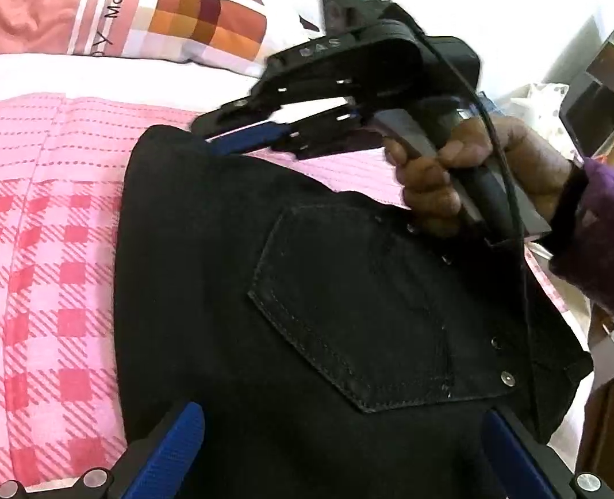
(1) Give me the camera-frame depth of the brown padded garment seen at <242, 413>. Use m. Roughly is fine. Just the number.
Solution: Brown padded garment not visible.
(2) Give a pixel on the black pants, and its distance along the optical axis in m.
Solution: <318, 318>, 0.14 m
